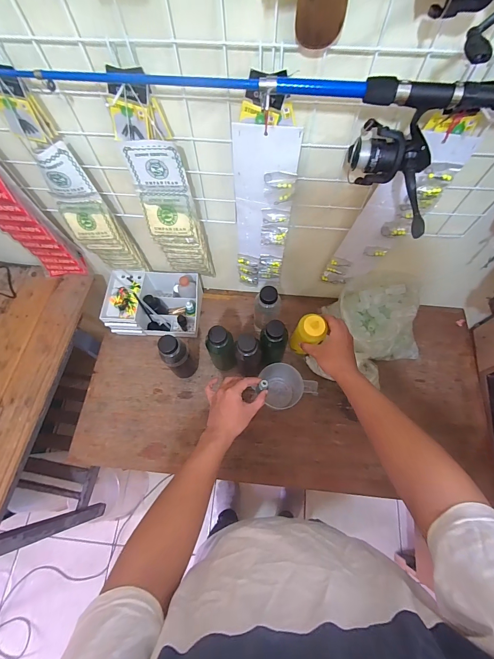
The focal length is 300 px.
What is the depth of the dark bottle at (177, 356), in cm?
71.8
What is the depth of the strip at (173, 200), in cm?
61.3
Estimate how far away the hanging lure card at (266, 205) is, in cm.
59.1
